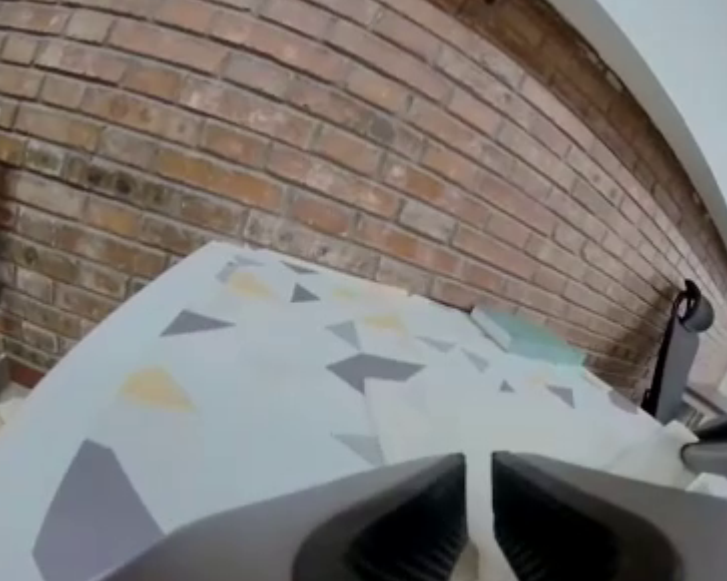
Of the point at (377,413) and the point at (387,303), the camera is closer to the point at (377,413).
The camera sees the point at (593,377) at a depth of five hundred two millimetres.
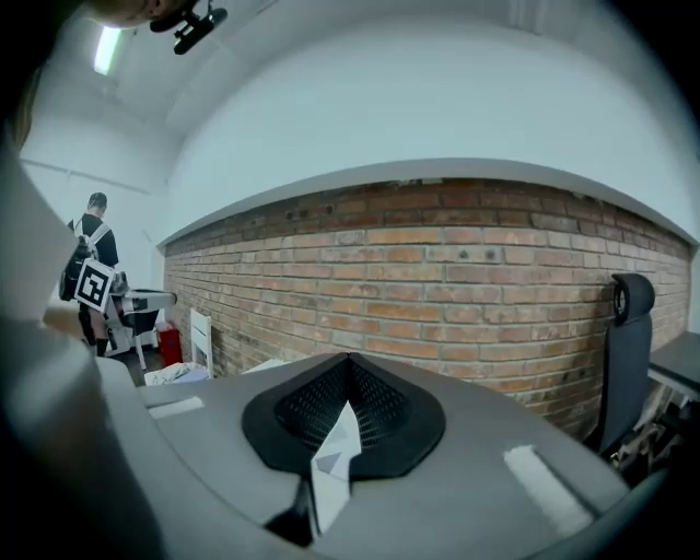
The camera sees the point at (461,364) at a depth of four hundred nine millimetres.
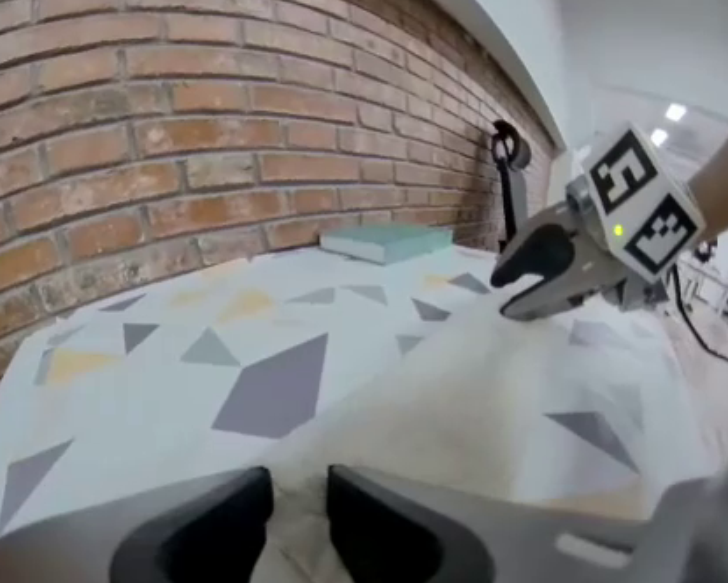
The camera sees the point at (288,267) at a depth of four hundred one millimetres.
